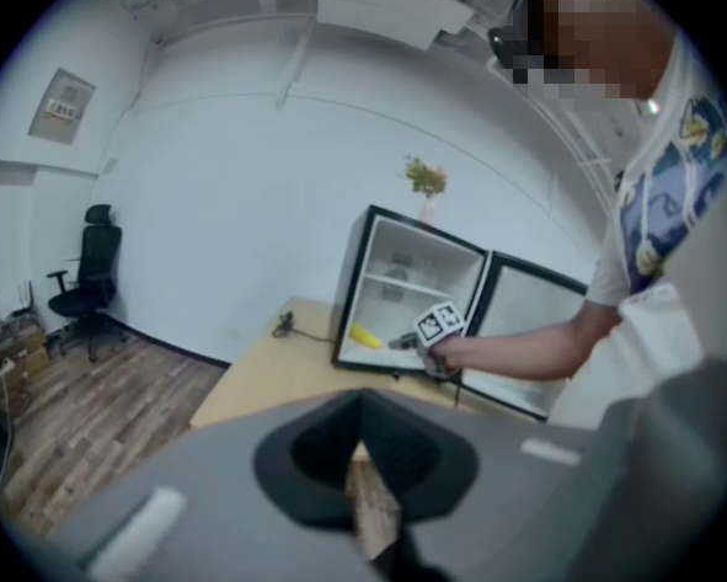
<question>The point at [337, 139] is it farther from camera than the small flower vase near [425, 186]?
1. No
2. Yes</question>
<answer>2</answer>
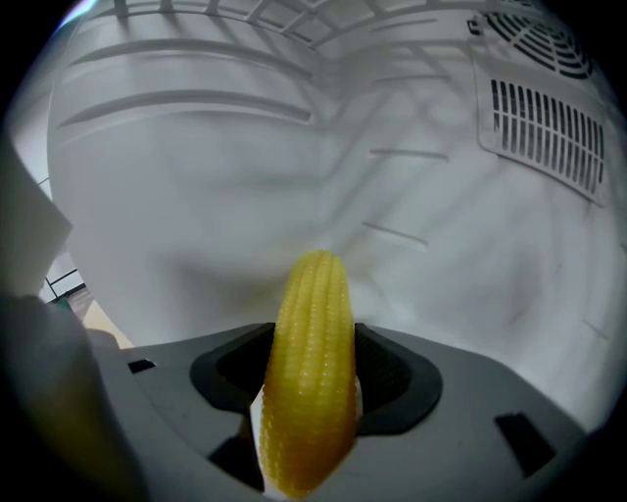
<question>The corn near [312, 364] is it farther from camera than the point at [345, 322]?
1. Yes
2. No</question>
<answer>2</answer>
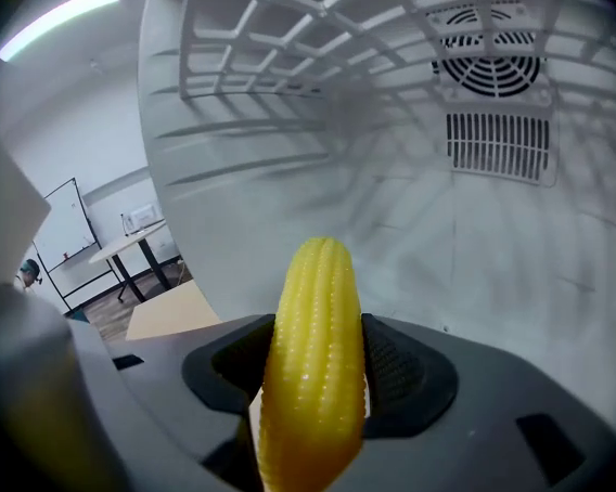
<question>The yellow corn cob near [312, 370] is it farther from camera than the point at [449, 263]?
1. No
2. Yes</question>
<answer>1</answer>
